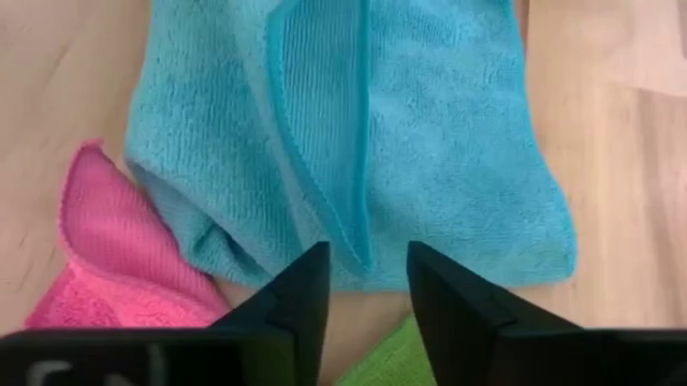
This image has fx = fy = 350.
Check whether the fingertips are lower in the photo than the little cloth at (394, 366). No.
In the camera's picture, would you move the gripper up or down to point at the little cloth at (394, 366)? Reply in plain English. Down, in the image.
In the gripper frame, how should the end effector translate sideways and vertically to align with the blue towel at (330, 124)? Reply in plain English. To center the blue towel at (330, 124) on the tool axis, the gripper moves 1.5 cm to the left and 3.0 cm up.
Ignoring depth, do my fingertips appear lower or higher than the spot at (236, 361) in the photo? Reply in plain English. In the photo, the fingertips appear higher than the spot at (236, 361).
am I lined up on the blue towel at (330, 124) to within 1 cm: No
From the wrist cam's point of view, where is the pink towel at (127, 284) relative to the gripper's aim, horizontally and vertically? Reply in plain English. Correction is 8.6 cm to the left and 1.7 cm down.
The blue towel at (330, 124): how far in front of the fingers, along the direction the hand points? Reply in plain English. The blue towel at (330, 124) is 6.3 cm ahead.
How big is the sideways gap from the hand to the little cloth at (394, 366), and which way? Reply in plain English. My estimate is 1.0 cm to the right.
